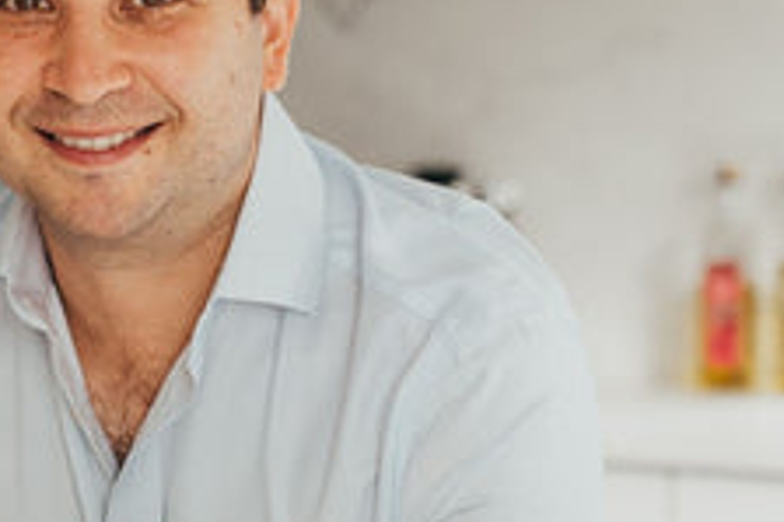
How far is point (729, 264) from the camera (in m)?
2.992
